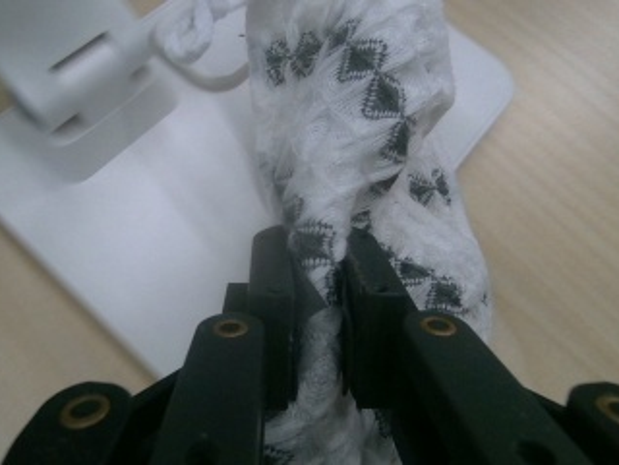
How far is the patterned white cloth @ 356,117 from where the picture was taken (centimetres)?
It's roughly 8 centimetres from the lens.

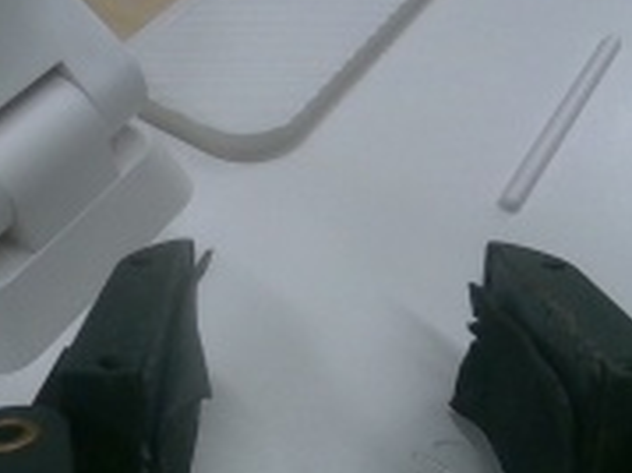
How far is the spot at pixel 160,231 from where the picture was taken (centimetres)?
It's roughly 13 centimetres from the lens.

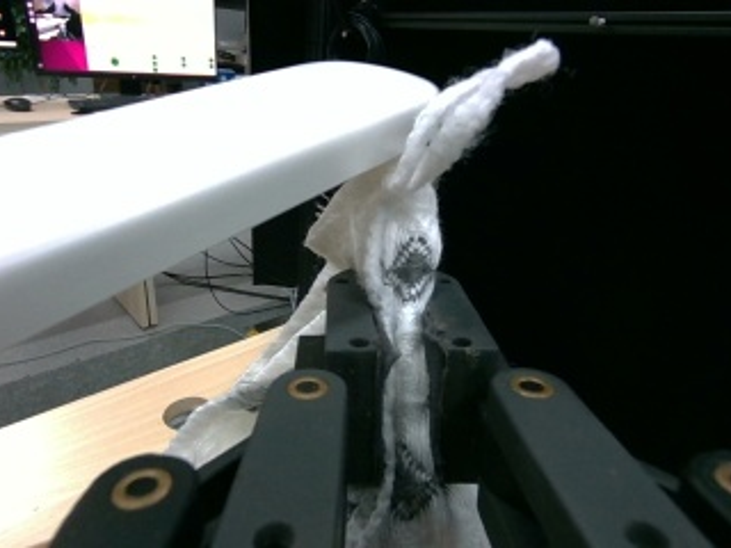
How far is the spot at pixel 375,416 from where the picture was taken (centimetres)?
It's roughly 8 centimetres from the lens.

